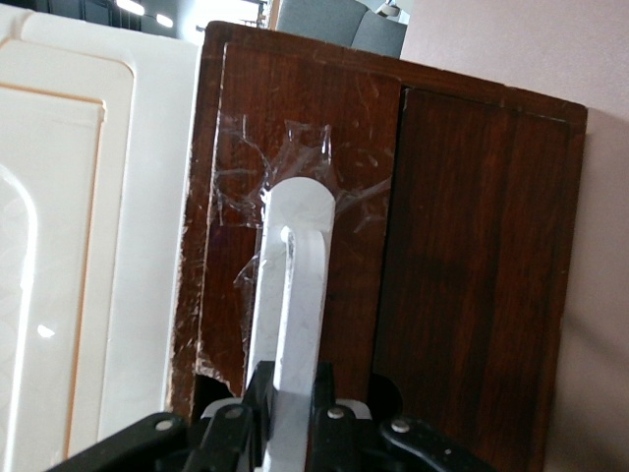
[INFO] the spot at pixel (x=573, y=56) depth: 8.9 in
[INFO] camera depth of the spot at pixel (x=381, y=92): 7.2 in
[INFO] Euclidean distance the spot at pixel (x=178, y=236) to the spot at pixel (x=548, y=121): 8.0 in
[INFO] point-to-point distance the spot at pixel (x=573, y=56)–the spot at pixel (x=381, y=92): 5.3 in
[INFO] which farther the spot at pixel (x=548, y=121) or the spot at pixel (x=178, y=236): The spot at pixel (x=548, y=121)
